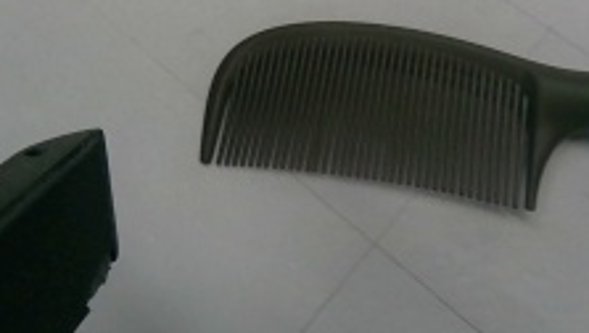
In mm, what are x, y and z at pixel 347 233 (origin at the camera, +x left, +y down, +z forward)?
(-17, 21, 180)

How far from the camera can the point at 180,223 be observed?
0.620 feet

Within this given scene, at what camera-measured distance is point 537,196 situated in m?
0.172

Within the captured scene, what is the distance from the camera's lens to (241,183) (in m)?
0.189

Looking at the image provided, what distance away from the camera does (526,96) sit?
6.63 inches

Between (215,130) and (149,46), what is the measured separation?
4.2cm

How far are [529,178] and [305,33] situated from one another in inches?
3.36

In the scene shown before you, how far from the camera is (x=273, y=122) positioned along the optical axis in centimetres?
18.9

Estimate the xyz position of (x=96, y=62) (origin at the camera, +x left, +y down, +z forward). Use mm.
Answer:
(70, -37, 207)

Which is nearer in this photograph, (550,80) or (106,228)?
(106,228)

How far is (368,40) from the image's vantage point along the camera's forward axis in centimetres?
18.4

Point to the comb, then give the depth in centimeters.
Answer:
[402, 114], 17.9 centimeters

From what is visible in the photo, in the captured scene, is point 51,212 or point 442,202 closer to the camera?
point 51,212

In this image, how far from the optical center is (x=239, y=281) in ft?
0.597

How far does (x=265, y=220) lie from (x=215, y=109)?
41 mm

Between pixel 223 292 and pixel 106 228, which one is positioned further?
pixel 223 292

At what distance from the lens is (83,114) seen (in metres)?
0.203

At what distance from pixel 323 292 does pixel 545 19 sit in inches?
4.55
